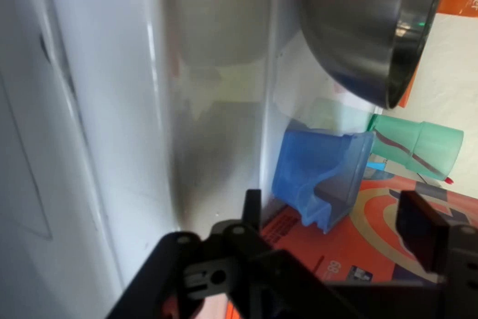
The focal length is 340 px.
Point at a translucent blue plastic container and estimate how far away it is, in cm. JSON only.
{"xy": [322, 159], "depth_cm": 21.0}
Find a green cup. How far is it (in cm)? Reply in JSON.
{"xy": [420, 145], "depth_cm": 54.9}
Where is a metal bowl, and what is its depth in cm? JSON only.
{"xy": [365, 35], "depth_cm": 12.9}
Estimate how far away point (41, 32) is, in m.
0.09
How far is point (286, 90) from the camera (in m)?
0.20
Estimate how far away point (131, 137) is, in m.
0.11
